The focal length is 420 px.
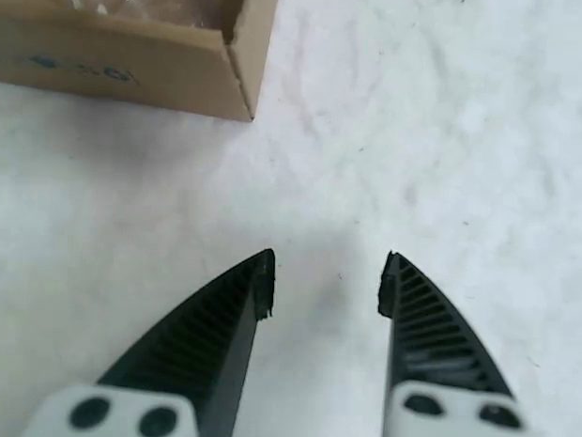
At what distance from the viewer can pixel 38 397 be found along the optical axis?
0.15 m

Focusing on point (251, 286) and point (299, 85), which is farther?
point (299, 85)

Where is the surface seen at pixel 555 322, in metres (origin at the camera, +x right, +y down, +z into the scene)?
(0.092, 0.036, 0.145)

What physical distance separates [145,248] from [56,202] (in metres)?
0.04

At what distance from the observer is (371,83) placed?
0.527 ft

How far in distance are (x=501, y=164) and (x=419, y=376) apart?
10.1 centimetres

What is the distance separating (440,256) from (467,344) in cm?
6.2

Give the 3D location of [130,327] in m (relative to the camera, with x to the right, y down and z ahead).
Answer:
(-0.058, 0.039, 0.155)

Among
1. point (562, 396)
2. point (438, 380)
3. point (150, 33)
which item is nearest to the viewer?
point (438, 380)

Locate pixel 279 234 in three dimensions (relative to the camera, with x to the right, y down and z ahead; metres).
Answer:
(-0.004, 0.006, 0.155)

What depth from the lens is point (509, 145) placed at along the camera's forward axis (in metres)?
0.15

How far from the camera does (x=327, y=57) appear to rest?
0.16 meters

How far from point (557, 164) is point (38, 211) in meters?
0.19

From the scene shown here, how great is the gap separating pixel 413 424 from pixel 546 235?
4.32 inches

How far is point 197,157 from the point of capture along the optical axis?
162 millimetres

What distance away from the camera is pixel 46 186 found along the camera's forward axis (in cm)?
16.5

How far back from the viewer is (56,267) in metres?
0.16

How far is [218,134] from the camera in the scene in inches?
6.38

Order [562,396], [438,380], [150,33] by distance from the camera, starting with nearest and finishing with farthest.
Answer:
1. [438,380]
2. [150,33]
3. [562,396]

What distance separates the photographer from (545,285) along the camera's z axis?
14.7 cm

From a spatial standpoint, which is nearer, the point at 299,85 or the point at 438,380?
the point at 438,380

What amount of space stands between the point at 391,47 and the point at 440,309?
0.10 meters
